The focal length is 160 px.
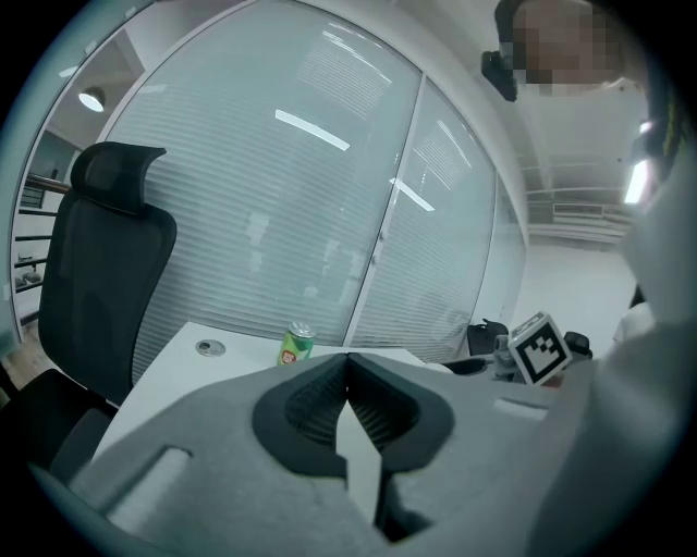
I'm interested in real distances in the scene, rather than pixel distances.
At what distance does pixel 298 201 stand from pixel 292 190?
39 millimetres

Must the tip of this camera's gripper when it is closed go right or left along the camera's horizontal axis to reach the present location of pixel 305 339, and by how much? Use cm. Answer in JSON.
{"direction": "left", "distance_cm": 9.4}

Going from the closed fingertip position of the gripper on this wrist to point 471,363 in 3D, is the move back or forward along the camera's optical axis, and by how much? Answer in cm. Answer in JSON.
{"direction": "forward", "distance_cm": 10.6}

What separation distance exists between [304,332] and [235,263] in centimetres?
29.6

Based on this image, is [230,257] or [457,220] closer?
[230,257]

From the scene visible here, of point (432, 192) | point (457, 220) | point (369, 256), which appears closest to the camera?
point (369, 256)

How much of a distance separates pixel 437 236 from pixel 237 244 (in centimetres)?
84.3

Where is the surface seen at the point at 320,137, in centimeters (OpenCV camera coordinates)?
(-9.6, -46.1, 44.9)

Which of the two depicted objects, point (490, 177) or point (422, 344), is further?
point (490, 177)

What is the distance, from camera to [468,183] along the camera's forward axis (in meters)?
0.86

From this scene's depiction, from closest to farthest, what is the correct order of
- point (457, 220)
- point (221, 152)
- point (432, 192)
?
point (221, 152) < point (432, 192) < point (457, 220)

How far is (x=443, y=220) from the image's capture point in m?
0.77

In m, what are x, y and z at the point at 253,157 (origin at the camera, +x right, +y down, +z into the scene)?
(-0.282, -0.348, 0.379)

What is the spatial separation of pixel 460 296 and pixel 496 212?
0.93 m

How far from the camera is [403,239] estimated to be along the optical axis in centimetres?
66.0

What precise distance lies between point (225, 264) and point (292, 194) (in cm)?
28.5

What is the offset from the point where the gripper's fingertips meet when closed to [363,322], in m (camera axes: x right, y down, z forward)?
(0.046, 0.134, 0.525)

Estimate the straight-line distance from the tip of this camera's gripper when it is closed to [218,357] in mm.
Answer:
344

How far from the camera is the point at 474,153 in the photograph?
0.88 meters

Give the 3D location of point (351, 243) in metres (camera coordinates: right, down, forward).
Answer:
(0.006, -0.113, 0.564)

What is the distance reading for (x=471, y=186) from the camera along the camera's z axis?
87.6 cm

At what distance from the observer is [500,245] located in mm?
1263

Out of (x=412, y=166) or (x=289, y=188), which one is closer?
(x=289, y=188)

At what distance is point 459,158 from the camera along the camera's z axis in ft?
2.58

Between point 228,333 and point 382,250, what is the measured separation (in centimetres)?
57.3

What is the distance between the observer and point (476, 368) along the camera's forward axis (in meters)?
0.20

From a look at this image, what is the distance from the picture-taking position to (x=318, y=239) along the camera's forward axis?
0.51 m
